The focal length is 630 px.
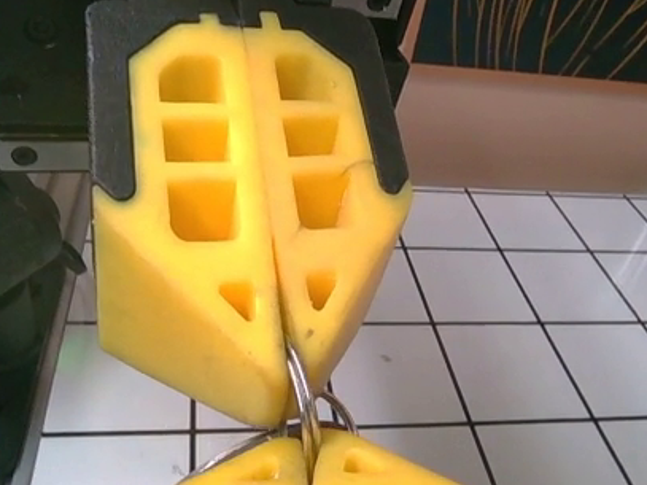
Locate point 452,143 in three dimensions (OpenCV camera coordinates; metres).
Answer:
(0.152, -0.117, 0.755)

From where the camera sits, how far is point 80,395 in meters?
0.43

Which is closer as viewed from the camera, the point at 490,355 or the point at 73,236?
the point at 490,355

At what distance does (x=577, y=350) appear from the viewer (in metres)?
0.54

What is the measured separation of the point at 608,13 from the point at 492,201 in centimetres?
23.7

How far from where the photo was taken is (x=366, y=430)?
0.45m

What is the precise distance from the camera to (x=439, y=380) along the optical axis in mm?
491

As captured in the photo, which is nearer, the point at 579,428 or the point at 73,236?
the point at 579,428

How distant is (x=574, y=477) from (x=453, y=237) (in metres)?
0.26

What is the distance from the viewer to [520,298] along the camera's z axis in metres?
0.58

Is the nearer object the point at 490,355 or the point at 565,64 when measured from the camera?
the point at 490,355

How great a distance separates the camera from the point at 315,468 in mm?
79

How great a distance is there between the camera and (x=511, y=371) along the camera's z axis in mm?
510

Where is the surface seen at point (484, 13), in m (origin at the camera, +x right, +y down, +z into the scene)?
(0.169, -0.242, 0.670)

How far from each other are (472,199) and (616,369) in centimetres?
24.3

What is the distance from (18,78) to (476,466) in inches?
15.73

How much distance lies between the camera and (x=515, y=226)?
26.50 inches

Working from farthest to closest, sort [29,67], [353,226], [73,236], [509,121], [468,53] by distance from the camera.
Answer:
[509,121], [468,53], [73,236], [29,67], [353,226]

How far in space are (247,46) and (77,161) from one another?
68 mm

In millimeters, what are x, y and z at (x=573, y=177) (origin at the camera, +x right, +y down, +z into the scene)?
(318, -83, 815)

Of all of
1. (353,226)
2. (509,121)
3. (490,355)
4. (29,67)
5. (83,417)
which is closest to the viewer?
(353,226)

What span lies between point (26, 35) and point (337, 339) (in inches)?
3.35

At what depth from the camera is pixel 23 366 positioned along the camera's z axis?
1.403ft
